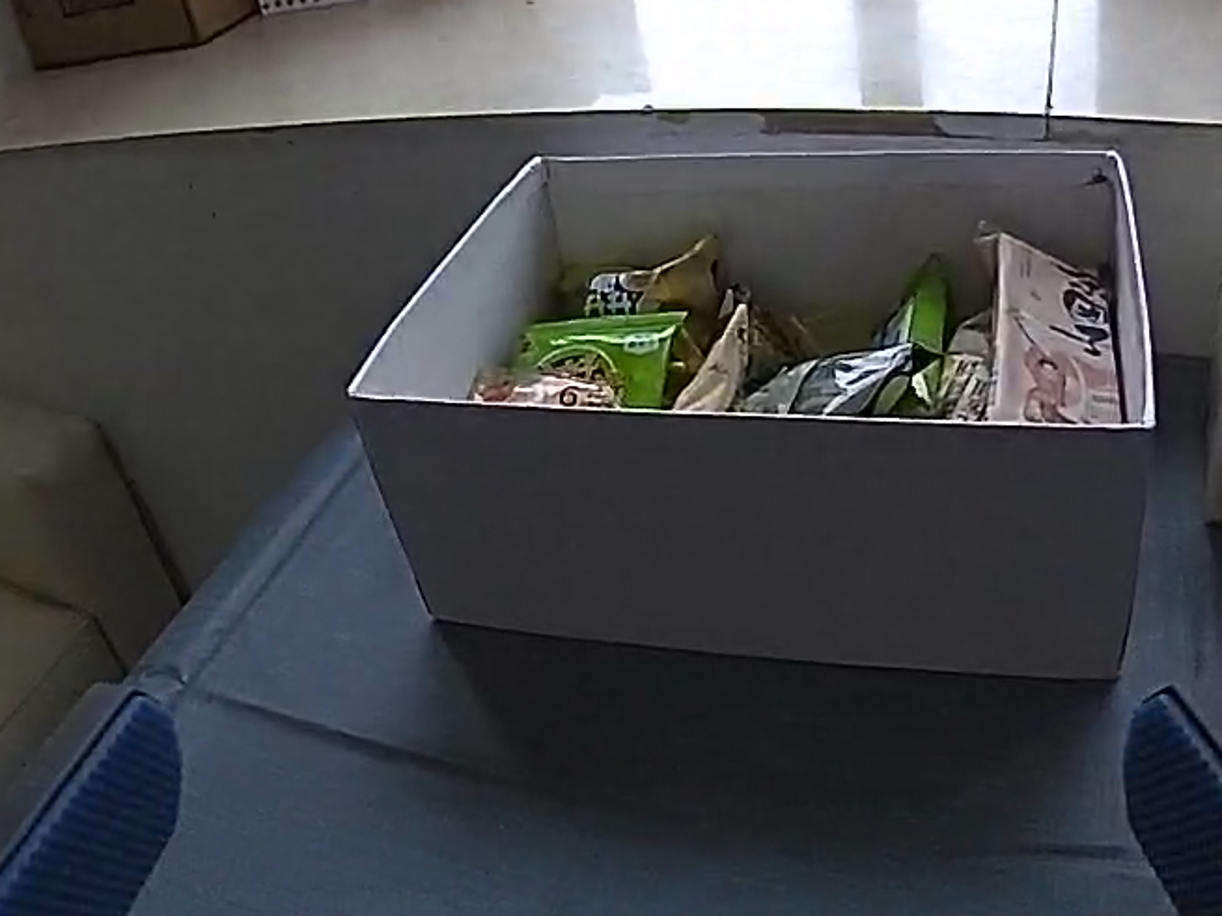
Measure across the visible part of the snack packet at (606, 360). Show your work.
Real size ≈ 7.4 cm
Edges: (515, 360), (672, 360)
Size in the image = 672 - 515 = 157 px
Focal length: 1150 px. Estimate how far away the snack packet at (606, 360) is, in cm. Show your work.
Distance = focal length * real size / size in the image = 1150 * 7.4 / 157 = 54.2 cm
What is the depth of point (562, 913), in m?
0.353
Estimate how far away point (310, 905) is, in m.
0.367
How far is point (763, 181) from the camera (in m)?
0.541
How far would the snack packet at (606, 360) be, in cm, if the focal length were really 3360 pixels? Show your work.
Distance = focal length * real size / size in the image = 3360 * 7.4 / 157 = 158.4 cm
